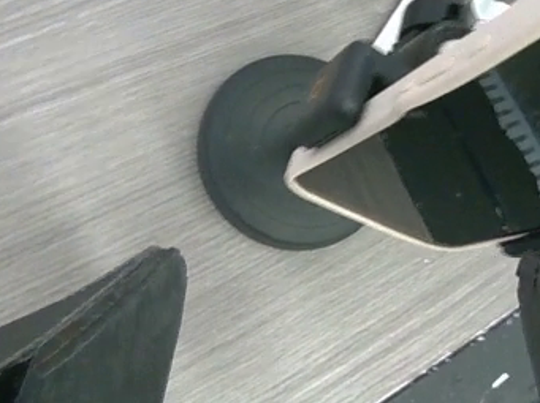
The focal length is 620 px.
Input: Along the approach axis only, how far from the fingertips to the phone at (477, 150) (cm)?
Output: 2.2 cm.
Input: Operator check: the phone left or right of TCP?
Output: Right.
